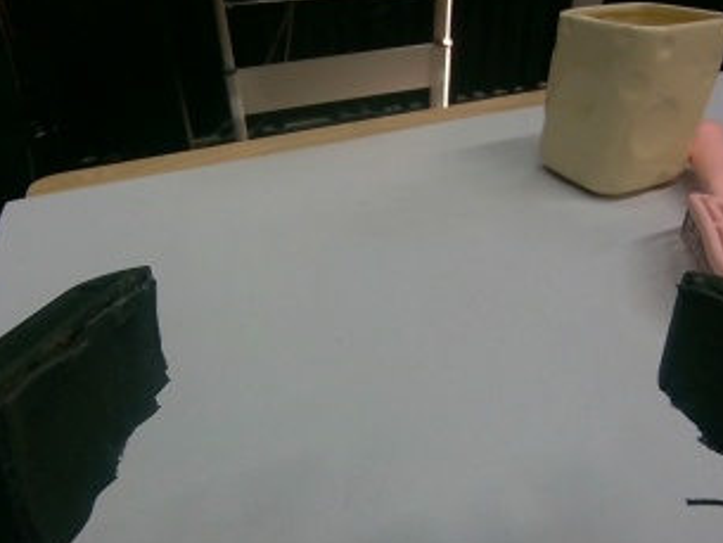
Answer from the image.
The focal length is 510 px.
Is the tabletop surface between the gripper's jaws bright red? No, the tabletop surface between the jaws is white or pale grey rather than red.
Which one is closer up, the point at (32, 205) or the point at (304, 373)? the point at (304, 373)
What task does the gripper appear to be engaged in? The open gripper appears to be positioned over a white tabletop, possibly preparing to pick up one of the nearby objects.
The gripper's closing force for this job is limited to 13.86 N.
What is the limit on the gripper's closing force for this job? 13.86 N
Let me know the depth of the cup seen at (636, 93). 309 mm
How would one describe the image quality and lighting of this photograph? The photograph is somewhat soft and grainy, with muted lighting on the table and a very dark background.
